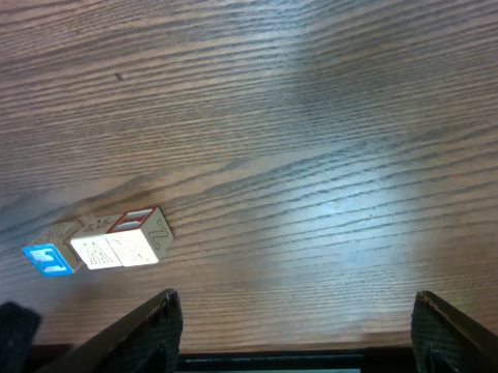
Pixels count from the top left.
Distance of the blue-faced block from the gripper fingertips? Answer: ~24.5 centimeters
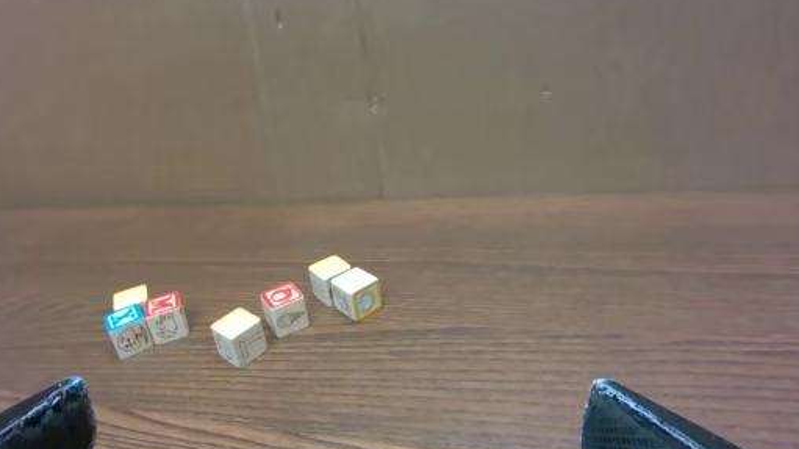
Distance of the pale block seen at (285, 313) from the gripper fingertips? Answer: ~32.8 centimeters
